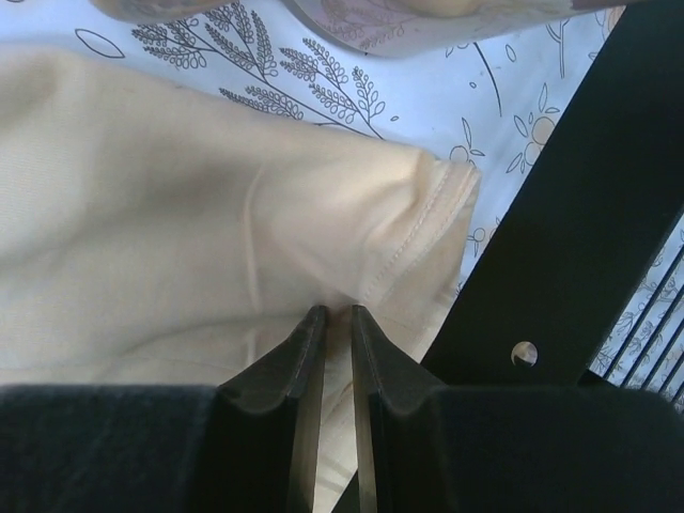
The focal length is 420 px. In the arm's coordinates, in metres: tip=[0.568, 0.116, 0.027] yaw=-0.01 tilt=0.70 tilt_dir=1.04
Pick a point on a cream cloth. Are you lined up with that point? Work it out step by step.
Cream cloth: at (179, 221)
Where the gripper would land if lowered straight down: (338, 315)
Error right in the image ≈ -0.049 m
Error up in the image ≈ 0.037 m
Image right, in the arm's axes = (cos(yaw), sin(yaw)) = (cos(-0.01), sin(-0.01)) = (1.000, -0.010)
Image up, in the arm's axes = (-sin(yaw), cos(yaw)) = (0.010, 1.000)
Move = error right · image right + error up · image up = -0.049 · (1.000, -0.010) + 0.037 · (0.010, 1.000) = (-0.049, 0.037) m
Goal = tip + move = (0.568, 0.116) + (-0.049, 0.037) = (0.519, 0.153) m
Length of the move = √((-0.049)² + 0.037²) = 0.061 m
Lined up (within 0.02 m)? 0.061 ≥ 0.02, so no
